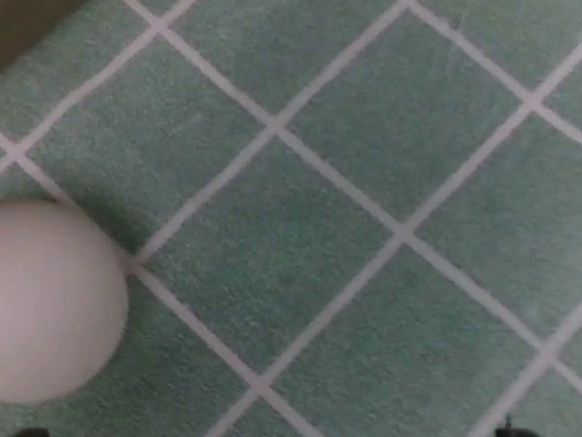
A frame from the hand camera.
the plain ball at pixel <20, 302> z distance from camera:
16 cm.
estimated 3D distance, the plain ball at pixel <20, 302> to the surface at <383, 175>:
9 cm.
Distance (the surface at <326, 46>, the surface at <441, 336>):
8 cm.
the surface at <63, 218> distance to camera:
17 cm.
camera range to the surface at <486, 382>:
19 cm.
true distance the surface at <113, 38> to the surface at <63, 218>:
7 cm.
